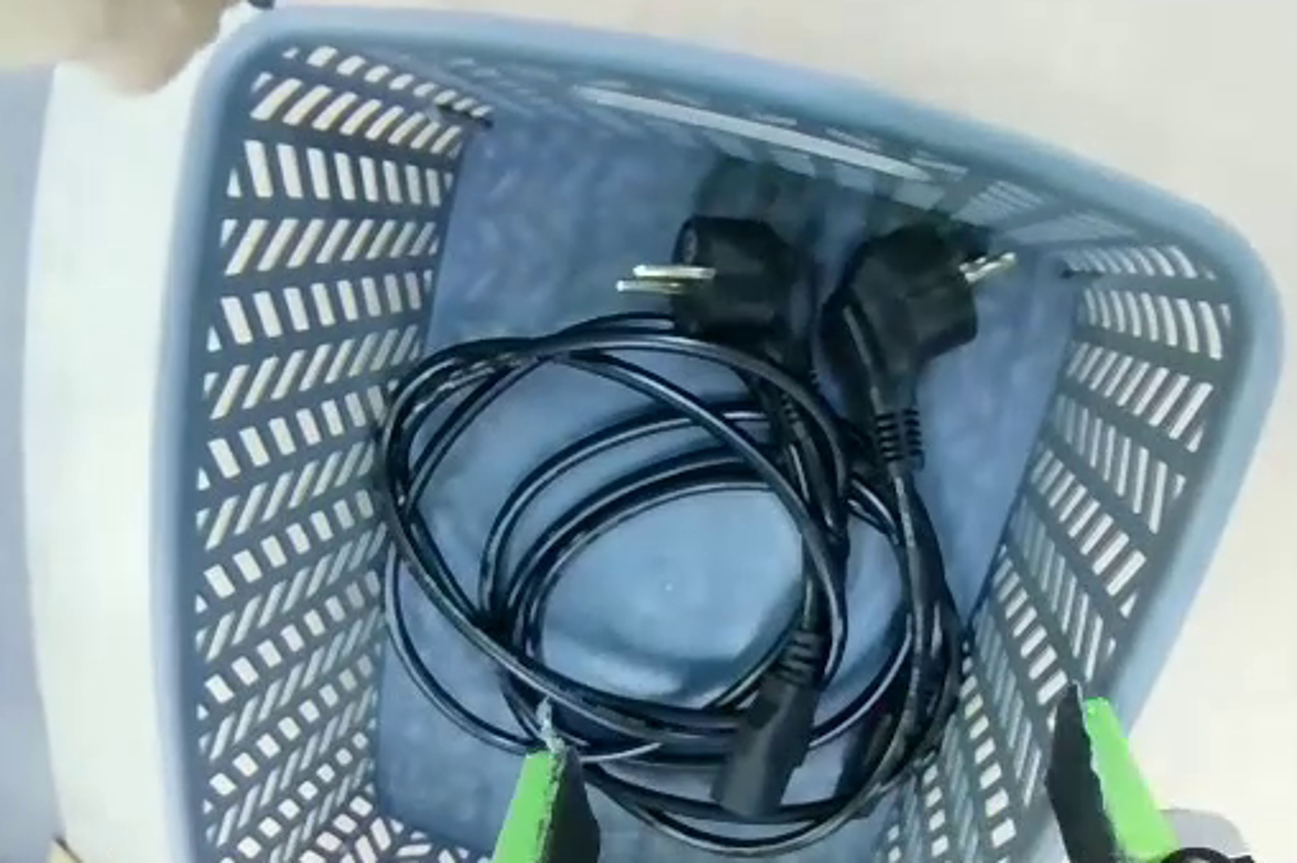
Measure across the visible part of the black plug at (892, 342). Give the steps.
Physical span: about 6.0 cm
Opposite edges: (858, 420), (943, 228)
Span in the image = sqrt((943 - 858)^2 + (420 - 228)^2) = 210 px
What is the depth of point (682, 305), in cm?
24.7
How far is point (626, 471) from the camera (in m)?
0.302
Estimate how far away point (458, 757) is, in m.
0.358
